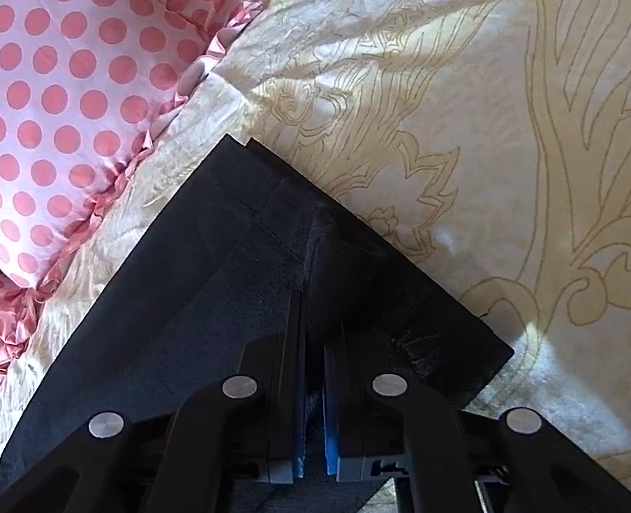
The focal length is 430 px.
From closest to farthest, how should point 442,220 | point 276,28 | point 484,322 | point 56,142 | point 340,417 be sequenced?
point 340,417, point 484,322, point 442,220, point 276,28, point 56,142

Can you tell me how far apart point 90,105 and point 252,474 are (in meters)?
0.391

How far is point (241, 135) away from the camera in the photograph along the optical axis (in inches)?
9.96

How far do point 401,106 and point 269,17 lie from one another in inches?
9.42

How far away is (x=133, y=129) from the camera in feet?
1.248

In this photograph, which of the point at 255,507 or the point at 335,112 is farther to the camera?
the point at 335,112

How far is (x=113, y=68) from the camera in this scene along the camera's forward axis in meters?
0.348

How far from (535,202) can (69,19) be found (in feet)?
1.378

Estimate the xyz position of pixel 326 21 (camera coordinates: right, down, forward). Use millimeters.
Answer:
(7, -153, 252)

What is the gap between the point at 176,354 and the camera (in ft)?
0.594

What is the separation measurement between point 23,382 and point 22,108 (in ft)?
0.923

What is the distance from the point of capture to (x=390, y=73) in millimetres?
175

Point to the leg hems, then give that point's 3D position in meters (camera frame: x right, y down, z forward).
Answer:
[287,241], at (-0.011, -0.006, 0.168)

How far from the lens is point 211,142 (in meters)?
0.286

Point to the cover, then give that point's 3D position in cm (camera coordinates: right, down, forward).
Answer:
[558,129], at (7.3, -3.5, 11.0)

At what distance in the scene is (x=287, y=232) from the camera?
0.558ft

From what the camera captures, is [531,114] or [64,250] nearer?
[531,114]

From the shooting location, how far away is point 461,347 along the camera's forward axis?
0.101 m

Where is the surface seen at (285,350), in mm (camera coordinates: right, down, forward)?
(-7, 21, 96)
